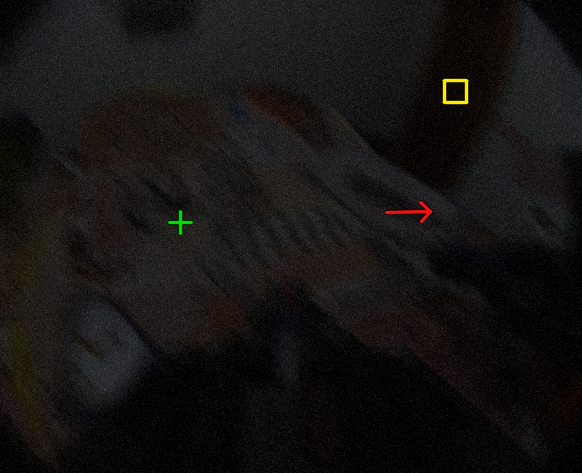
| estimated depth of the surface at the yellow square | 113.9 cm. |
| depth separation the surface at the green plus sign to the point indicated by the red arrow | 7.6 cm. |
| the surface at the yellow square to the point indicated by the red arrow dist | 177.1 cm. |
